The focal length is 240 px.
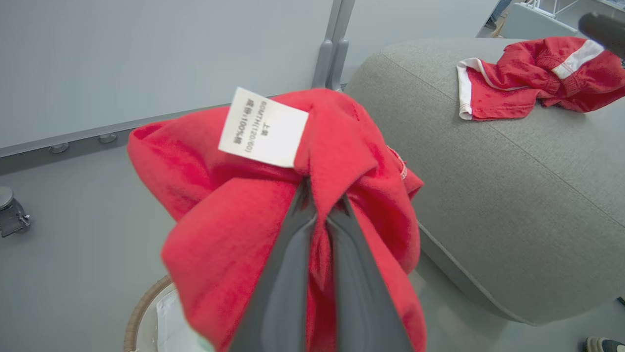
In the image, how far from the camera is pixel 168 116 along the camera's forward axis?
1.827ft

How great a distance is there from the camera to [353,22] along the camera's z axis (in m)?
0.683

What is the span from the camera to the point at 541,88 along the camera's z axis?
341mm

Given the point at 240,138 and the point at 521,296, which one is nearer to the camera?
the point at 240,138

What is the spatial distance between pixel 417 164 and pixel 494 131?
12.3 centimetres

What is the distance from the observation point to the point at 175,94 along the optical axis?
532 mm

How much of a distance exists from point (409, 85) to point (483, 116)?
128mm

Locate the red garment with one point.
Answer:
(273,205)

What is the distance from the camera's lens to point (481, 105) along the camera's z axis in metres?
0.356

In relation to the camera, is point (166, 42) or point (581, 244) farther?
point (166, 42)

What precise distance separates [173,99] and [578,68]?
738mm

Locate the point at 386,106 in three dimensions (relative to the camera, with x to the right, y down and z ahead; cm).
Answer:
(13.8, -12.8, 43.7)

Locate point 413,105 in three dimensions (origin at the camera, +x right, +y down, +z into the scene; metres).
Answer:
(0.175, -0.121, 0.406)

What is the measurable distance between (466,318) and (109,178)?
31.59 inches

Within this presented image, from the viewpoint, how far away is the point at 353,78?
0.503 metres

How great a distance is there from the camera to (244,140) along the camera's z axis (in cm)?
9.7

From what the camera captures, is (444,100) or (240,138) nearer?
(240,138)

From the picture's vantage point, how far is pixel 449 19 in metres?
0.946
